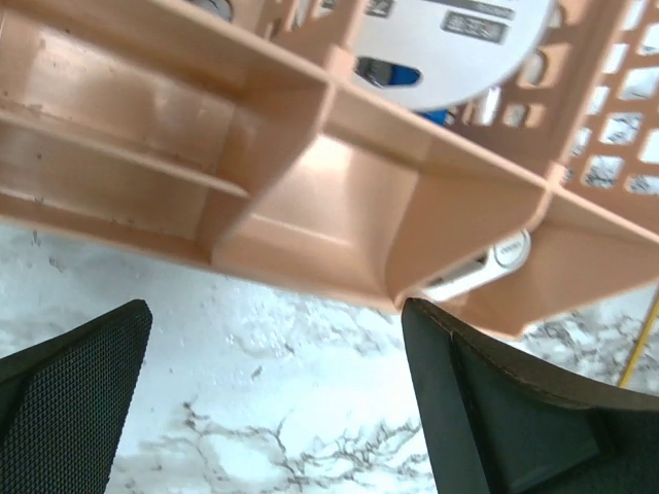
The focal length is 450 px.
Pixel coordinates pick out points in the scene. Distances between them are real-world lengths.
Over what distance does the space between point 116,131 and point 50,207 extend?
34 millimetres

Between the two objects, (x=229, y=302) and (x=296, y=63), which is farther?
(x=229, y=302)

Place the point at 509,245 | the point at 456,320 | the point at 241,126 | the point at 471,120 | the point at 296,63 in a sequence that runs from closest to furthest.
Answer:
1. the point at 296,63
2. the point at 456,320
3. the point at 241,126
4. the point at 471,120
5. the point at 509,245

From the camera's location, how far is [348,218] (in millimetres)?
184

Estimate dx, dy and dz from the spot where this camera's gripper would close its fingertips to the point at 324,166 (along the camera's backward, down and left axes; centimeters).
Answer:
(-2.5, -5.2, -1.6)

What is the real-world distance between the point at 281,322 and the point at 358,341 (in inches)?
1.86

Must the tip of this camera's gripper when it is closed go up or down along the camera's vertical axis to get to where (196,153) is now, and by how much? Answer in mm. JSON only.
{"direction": "up", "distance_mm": 55}

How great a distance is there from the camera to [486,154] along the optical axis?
12.6cm

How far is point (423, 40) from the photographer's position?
0.142m

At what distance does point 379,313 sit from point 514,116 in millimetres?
119

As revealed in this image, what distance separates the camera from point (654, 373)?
0.383 meters

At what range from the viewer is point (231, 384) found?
0.212 m

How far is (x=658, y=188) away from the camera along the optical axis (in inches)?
7.60

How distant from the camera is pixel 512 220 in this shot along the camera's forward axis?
14.8 centimetres

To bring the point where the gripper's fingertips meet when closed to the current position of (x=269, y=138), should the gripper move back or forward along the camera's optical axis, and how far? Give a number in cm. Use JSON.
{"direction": "back", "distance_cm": 2.3}

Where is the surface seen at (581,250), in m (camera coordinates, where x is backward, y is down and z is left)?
(-0.213, 0.002, -0.115)

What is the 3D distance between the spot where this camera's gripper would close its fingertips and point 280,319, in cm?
6.8

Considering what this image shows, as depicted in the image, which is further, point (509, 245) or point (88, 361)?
point (509, 245)

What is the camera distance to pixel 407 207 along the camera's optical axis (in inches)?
7.63

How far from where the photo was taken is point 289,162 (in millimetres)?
109

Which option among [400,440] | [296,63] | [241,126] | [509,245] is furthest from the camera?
[400,440]

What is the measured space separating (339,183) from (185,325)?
9.2 cm

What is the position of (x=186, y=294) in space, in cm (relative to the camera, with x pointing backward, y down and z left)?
(-19.0, 2.1, 6.2)

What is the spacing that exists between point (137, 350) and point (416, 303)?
87 millimetres

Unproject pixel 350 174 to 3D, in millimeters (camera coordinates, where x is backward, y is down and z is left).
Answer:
(-179, -29, -8)

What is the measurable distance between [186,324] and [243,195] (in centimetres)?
9.2
